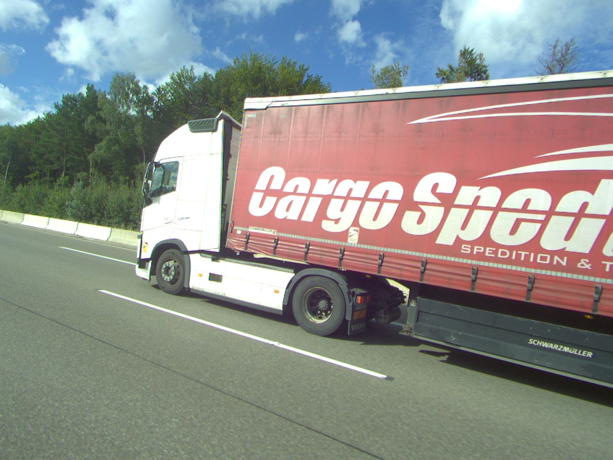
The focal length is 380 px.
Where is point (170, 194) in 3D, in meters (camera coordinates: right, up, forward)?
(-2.94, 0.74, 8.03)

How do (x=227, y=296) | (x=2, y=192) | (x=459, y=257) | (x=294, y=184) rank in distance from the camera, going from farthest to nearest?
(x=2, y=192)
(x=227, y=296)
(x=294, y=184)
(x=459, y=257)

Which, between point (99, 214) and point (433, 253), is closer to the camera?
point (433, 253)

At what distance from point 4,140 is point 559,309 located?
93783 millimetres

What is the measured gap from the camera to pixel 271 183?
278 inches

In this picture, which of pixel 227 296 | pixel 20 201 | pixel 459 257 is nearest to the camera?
pixel 459 257

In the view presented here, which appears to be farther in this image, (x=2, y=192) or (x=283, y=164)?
(x=2, y=192)

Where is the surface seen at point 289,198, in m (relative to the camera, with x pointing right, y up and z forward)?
(-0.31, 0.54, 6.83)

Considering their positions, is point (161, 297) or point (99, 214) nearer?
point (161, 297)

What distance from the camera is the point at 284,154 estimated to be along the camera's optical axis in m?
6.98

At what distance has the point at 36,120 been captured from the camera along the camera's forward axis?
2782 inches

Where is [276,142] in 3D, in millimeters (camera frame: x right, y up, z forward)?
(-573, 1564, 7097)

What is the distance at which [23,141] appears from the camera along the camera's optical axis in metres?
74.0

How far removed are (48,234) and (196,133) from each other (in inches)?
740

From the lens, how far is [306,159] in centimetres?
675

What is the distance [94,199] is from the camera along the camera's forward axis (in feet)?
159

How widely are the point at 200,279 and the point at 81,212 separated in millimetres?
48708

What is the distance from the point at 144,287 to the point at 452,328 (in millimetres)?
6637

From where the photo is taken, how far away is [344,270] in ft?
22.9

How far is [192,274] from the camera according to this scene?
7848 mm

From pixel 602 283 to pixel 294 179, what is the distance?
15.1 feet

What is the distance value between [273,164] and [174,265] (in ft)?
11.0

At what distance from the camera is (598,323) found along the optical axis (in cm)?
495
